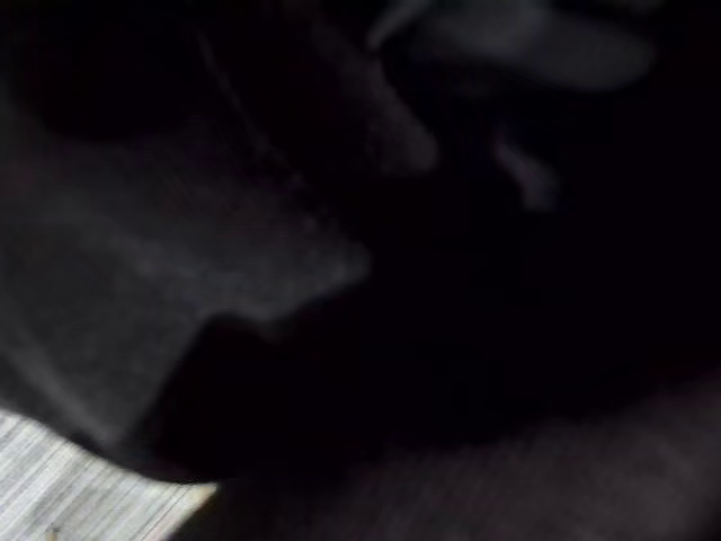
**Compared to the spot at <96, 211>, how much farther from the lens is the spot at <523, 73>? Round it.**
2 centimetres

**Compared to the spot at <392, 463>, how much farther from the lens is the spot at <279, 236>? Round it.**
3 centimetres

**Compared to the spot at <357, 479>, how much farther from the lens is the spot at <481, 34>? Round it.**
3 centimetres

